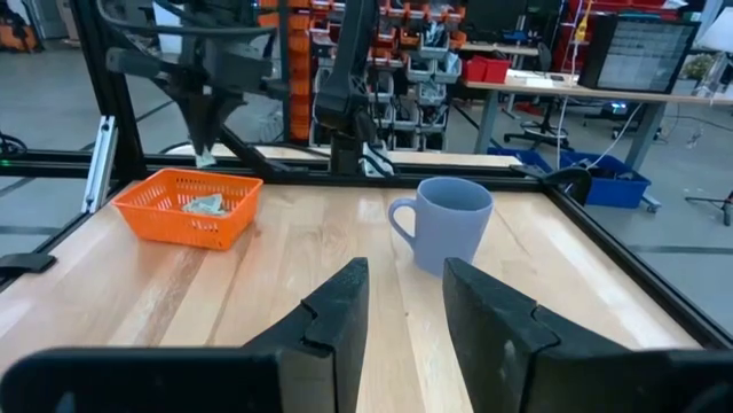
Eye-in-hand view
The z-distance from the camera to the point at (x=418, y=131) is 2234 millimetres.
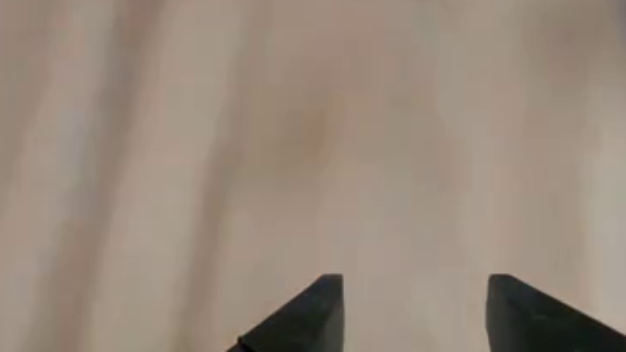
The z-distance from the camera to the point at (x=358, y=271) is 260 millimetres.
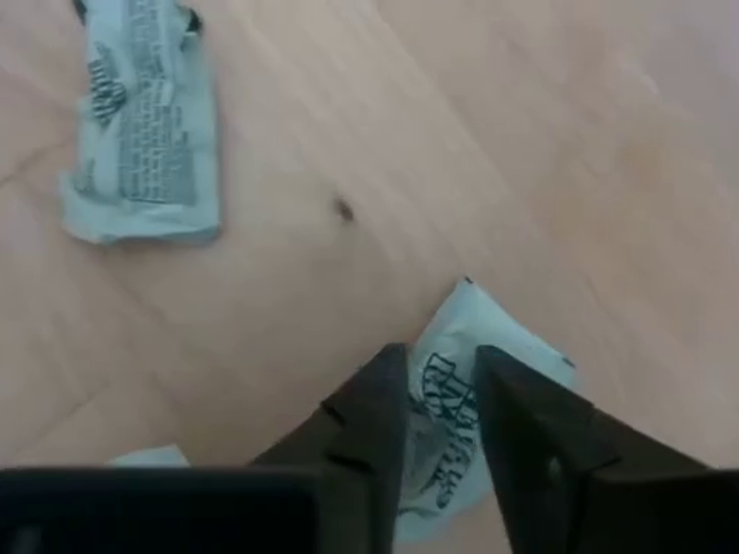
The z-distance from the camera to the point at (x=453, y=219) is 109 millimetres.
